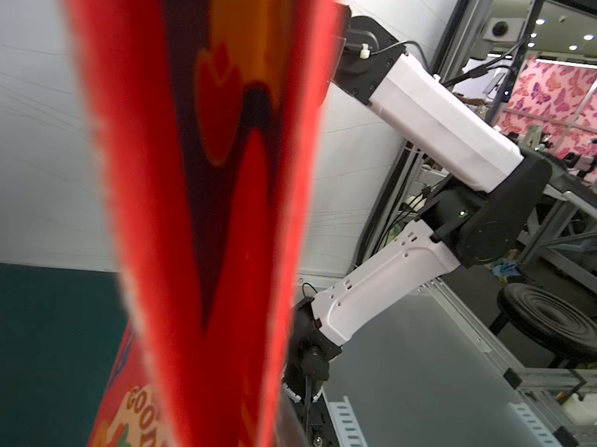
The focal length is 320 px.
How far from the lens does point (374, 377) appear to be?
634mm

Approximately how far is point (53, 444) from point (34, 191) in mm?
431

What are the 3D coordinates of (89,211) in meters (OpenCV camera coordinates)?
(-0.435, -0.024, 0.608)

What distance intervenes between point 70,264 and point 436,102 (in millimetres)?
732

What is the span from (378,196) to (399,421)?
1.434 ft

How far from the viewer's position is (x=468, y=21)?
0.65m

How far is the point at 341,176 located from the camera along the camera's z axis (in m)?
0.75

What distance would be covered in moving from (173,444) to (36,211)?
28.18 inches

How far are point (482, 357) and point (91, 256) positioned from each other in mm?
883

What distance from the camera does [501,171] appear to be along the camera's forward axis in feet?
1.31

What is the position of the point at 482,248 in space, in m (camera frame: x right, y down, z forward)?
(0.213, 0.028, 0.425)

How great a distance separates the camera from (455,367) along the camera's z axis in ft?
2.40

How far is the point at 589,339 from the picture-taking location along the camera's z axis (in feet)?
4.18

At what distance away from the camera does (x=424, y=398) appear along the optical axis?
0.63 meters

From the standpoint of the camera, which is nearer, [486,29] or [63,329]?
[63,329]

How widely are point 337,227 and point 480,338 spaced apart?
1.345 ft

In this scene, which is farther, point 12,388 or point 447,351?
point 447,351

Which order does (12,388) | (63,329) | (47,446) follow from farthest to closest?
1. (63,329)
2. (12,388)
3. (47,446)

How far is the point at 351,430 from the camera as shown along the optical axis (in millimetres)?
526

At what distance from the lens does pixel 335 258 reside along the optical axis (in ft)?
2.84

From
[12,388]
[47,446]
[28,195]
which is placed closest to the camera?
[47,446]

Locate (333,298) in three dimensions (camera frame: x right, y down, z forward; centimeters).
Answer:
(4.7, 10.2, 49.2)

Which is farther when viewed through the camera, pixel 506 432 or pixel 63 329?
pixel 506 432
